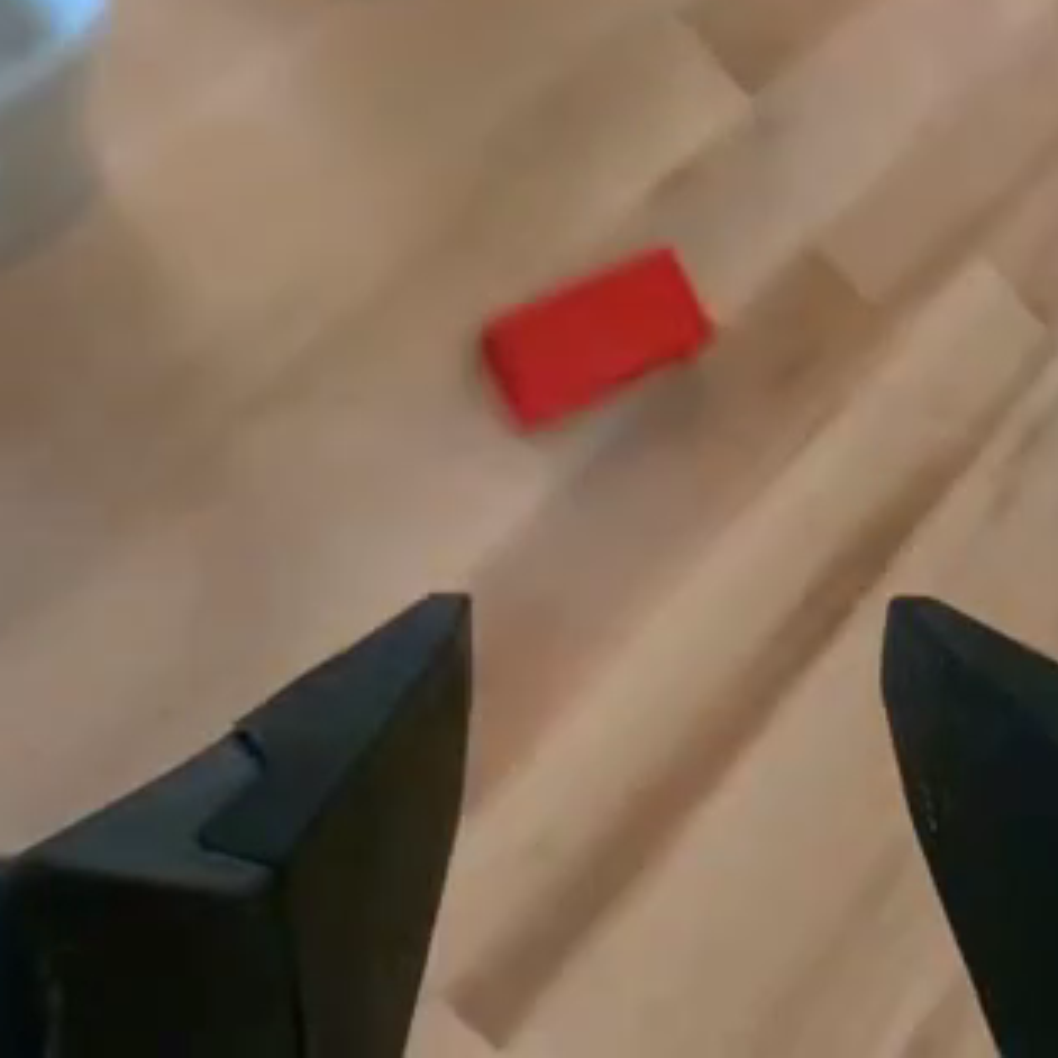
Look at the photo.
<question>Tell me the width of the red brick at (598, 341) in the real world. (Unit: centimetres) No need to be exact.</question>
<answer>3</answer>
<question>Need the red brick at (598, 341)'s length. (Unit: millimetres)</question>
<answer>64</answer>
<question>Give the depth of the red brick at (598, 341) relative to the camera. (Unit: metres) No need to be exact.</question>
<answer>0.30</answer>
